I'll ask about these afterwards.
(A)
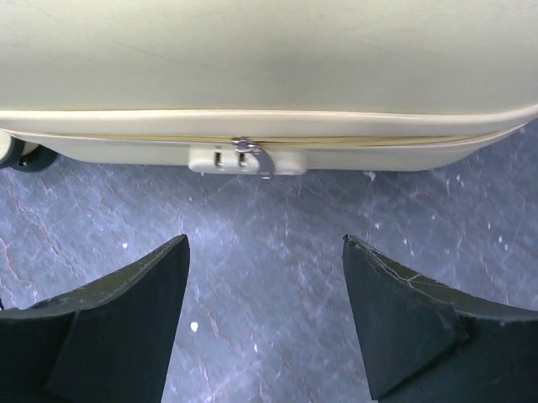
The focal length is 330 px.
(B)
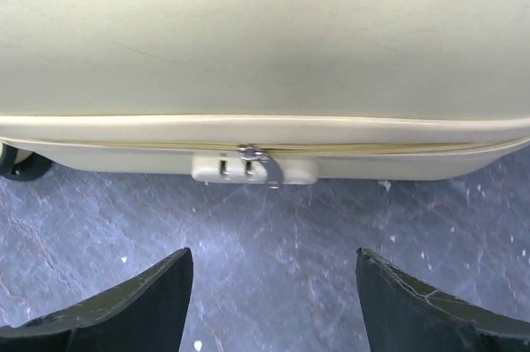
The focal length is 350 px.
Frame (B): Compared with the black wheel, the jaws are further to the right in the image.
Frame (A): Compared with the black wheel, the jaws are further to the right in the image.
